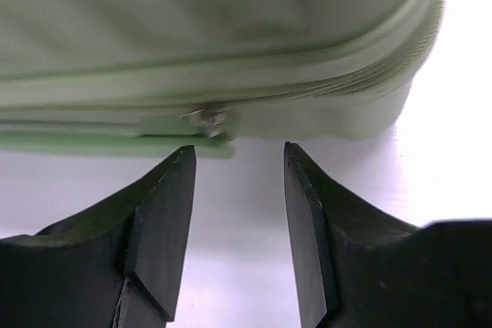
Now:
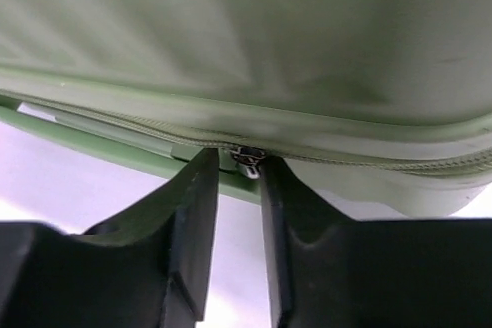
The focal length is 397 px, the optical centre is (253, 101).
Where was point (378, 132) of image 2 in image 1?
[304, 61]
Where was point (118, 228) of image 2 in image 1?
on the gripper
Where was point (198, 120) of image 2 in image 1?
[159, 89]
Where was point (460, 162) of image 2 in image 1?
[370, 71]
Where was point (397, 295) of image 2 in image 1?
on the gripper
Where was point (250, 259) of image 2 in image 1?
[228, 217]
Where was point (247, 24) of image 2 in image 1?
out of view
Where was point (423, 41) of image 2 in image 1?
out of view
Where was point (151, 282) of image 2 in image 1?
on the gripper
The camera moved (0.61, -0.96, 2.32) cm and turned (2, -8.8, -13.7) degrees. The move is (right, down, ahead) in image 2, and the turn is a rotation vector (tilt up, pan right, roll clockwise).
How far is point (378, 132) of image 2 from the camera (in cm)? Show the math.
Match in image 1: (304, 61)
Lens distortion: small
Corrected for the turn = (304, 61) rotated by (-2, 8.8, 13.7) degrees = (374, 95)
Parallax in y = 95 - 132 = -37 px
Pixels from centre = 95 - 101 = -6 px
Depth = (focal length · move down - pixels from centre · move ahead) / parallax = (397 · (-0.96) - (-6) · 2.32) / (-37) = (-381.12 - (-13.92)) / (-37) = -367.2 / (-37) = 9.9 cm
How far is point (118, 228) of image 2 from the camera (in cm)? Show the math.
Match in image 1: it moves with the camera, so can't triangulate
Estimated depth ≈ 7.4 cm
